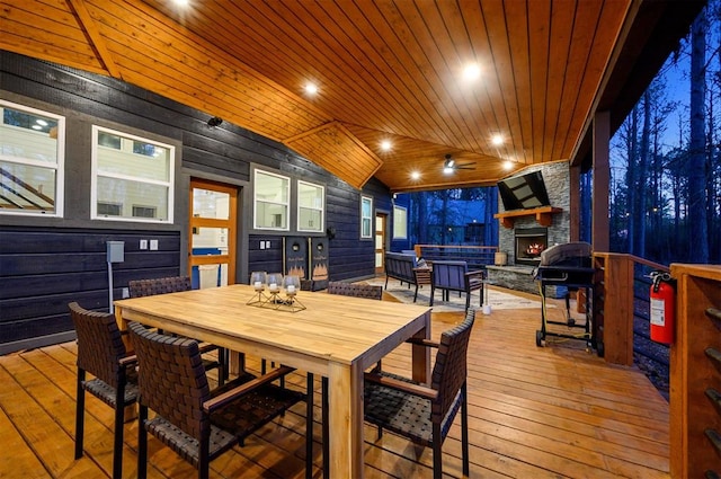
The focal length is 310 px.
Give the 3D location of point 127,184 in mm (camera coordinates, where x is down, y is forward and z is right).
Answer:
(-673, 3732, -2838)

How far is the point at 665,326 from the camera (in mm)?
1474

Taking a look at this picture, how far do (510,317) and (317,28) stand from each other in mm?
4425

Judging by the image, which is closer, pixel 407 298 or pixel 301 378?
pixel 301 378

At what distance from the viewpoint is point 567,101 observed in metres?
3.75

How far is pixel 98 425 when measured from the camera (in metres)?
1.84

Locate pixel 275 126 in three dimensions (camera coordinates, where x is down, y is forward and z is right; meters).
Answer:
(-1.97, 5.36, -1.49)

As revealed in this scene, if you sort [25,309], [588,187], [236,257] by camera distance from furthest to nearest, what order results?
[588,187] > [236,257] > [25,309]

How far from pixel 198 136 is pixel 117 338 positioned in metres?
3.85

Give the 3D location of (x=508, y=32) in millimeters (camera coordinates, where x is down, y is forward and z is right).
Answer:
(-1754, 2590, 1254)

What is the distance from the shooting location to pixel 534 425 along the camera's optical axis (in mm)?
1897

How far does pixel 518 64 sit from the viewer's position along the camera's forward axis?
3.05m

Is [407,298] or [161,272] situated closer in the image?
[161,272]

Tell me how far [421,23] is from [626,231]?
1033 cm

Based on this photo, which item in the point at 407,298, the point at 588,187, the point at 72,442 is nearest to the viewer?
the point at 72,442

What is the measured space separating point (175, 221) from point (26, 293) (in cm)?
157

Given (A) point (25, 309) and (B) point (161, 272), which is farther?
(B) point (161, 272)

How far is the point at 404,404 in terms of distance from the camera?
1462 mm

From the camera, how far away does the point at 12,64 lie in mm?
2832

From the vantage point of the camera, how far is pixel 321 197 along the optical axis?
6934mm

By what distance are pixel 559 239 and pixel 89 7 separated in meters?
7.94

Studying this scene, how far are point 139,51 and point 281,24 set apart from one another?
1.73 metres

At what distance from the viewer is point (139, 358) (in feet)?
3.99
